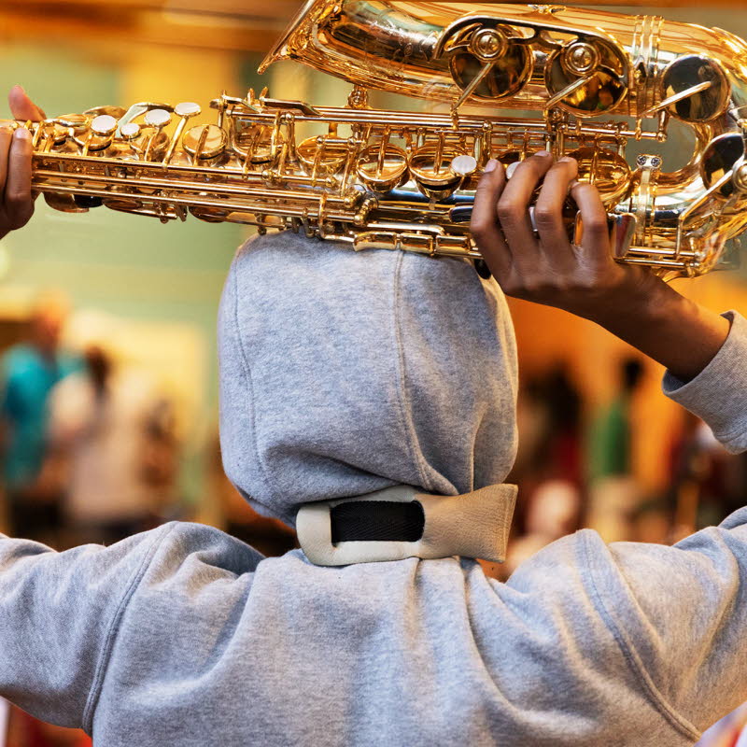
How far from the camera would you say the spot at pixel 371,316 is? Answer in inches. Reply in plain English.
The depth is 37.7 inches.
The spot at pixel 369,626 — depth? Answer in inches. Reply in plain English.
Approximately 35.9 inches.
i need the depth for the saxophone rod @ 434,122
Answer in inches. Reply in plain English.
The camera is 40.4 inches from the saxophone rod @ 434,122.
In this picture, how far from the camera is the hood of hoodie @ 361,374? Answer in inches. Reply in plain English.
Roughly 37.5 inches from the viewpoint.
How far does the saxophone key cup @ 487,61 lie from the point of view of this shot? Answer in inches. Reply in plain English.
Looks like 38.1 inches.
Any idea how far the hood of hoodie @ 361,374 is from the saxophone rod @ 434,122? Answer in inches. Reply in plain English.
Somewhere around 7.8 inches.
